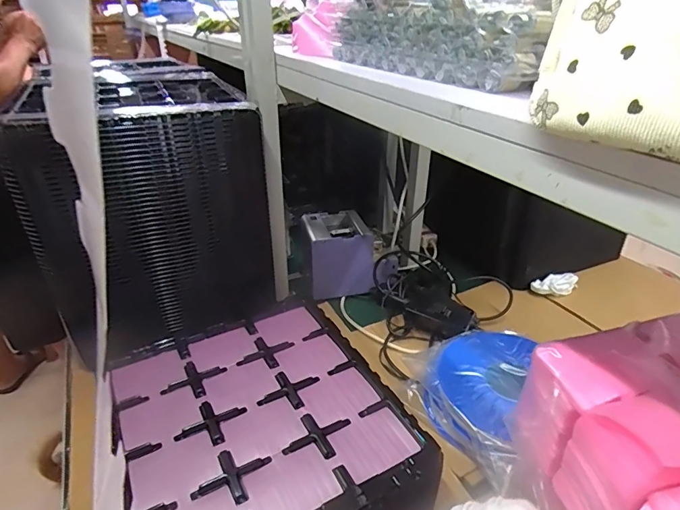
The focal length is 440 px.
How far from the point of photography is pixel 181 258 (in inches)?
29.83

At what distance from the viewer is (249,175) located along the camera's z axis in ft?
2.286

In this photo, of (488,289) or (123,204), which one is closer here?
(123,204)

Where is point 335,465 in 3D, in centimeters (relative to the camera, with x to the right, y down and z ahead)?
(-0.5, 23.8, 50.0)

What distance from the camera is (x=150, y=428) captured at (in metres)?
0.534

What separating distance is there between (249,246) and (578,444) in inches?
22.64

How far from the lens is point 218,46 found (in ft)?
3.845

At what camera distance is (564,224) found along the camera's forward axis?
2.852ft

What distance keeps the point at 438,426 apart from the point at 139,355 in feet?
1.454

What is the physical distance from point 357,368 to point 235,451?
0.196m

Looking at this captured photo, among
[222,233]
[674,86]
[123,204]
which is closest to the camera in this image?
[674,86]

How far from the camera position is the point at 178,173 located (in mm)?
648

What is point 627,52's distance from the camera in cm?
22.7

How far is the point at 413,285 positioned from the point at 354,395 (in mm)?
376

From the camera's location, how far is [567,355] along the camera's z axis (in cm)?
40.2

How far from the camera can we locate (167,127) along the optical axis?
0.605m

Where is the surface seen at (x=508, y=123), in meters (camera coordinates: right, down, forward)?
(0.120, -0.093, 0.313)

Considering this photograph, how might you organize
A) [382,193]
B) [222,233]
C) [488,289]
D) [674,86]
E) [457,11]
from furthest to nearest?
[382,193]
[488,289]
[222,233]
[457,11]
[674,86]

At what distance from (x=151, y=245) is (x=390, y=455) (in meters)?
0.491

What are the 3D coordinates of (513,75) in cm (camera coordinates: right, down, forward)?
(15.0, -15.5, 38.0)

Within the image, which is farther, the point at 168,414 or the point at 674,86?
the point at 168,414

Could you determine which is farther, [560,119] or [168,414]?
[168,414]

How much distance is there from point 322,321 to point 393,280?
0.214 meters
